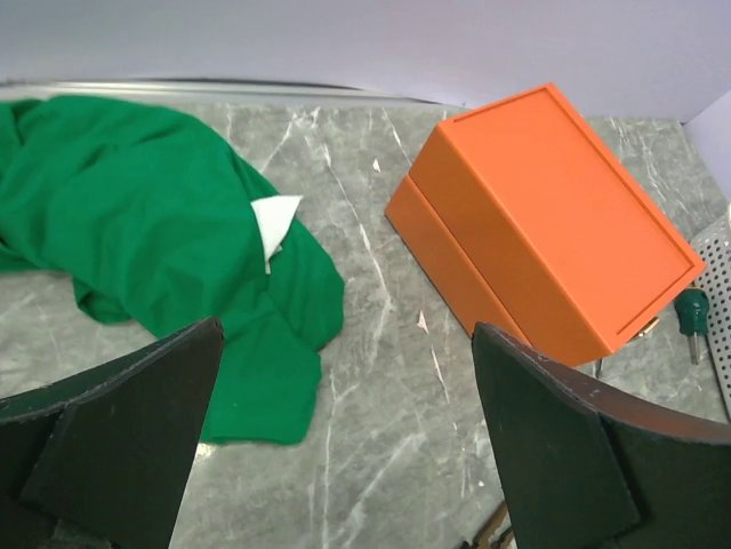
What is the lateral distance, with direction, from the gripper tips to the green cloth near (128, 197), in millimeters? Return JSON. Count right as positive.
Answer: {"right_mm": -190}
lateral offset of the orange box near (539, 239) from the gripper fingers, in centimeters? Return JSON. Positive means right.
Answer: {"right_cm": 14.4}
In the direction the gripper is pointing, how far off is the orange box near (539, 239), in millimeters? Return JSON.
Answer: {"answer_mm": 171}
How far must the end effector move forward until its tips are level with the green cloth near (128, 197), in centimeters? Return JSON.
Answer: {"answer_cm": 19.9}
